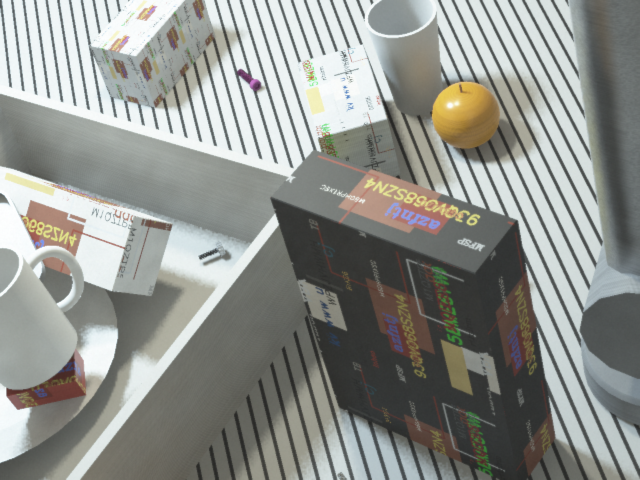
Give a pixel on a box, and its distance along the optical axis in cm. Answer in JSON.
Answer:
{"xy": [420, 312], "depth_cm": 119.2}

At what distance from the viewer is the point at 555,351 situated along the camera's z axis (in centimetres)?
138.5

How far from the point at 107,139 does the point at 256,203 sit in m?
0.174

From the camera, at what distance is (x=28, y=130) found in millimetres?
1632

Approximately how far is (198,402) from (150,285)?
175 millimetres

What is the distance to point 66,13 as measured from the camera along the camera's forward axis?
189.0 cm

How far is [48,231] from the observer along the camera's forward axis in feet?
4.877

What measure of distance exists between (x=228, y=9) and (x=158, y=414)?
2.163ft

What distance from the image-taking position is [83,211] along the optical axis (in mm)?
1470

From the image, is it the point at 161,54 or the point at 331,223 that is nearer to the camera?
the point at 331,223

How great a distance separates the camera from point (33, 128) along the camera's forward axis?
1623 millimetres

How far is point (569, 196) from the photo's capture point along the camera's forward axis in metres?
1.510

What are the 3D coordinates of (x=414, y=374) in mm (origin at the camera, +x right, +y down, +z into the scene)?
(75, 107, 1266)

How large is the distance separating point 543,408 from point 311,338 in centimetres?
26.0

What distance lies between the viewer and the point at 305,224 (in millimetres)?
1204

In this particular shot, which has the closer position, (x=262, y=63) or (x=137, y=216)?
(x=137, y=216)

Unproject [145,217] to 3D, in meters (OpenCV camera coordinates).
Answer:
(-0.161, -0.021, 1.466)

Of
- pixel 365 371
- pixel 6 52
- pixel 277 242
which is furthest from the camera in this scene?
pixel 6 52
